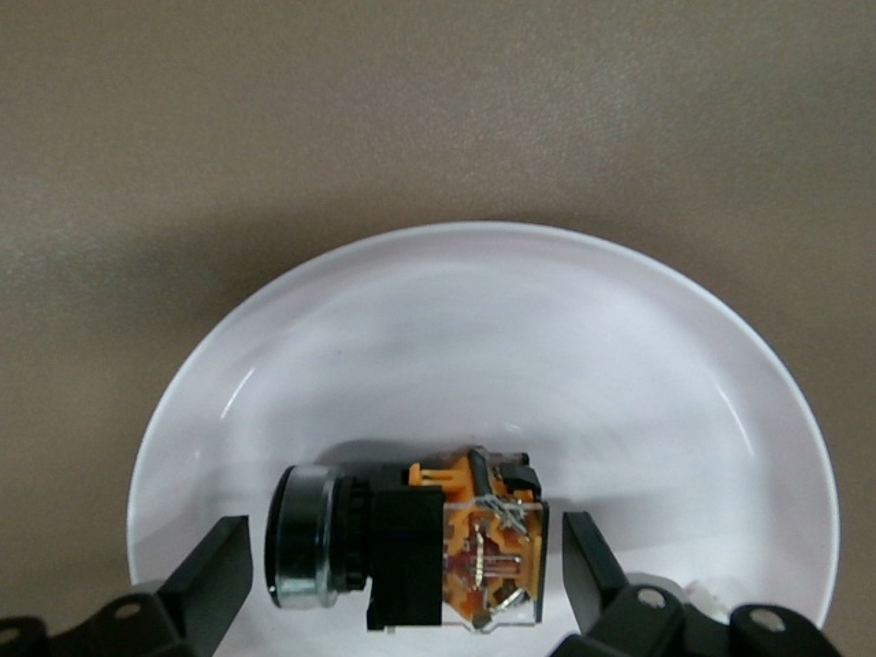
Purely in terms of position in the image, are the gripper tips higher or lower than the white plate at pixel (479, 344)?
In the image, the gripper tips appear lower than the white plate at pixel (479, 344).
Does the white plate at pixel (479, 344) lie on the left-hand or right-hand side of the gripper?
right
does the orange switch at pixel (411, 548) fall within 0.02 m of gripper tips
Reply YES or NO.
NO.
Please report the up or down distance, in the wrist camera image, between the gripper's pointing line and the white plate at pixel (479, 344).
You need 0.058 m up.
